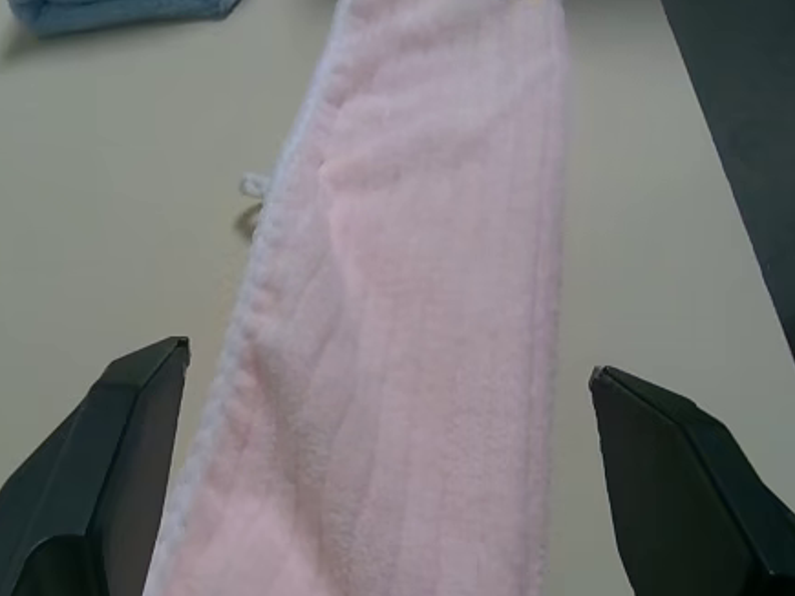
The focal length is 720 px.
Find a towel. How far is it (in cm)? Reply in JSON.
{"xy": [353, 523], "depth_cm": 21.0}
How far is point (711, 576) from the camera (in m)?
0.087
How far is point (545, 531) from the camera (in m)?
0.207
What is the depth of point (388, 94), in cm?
31.7
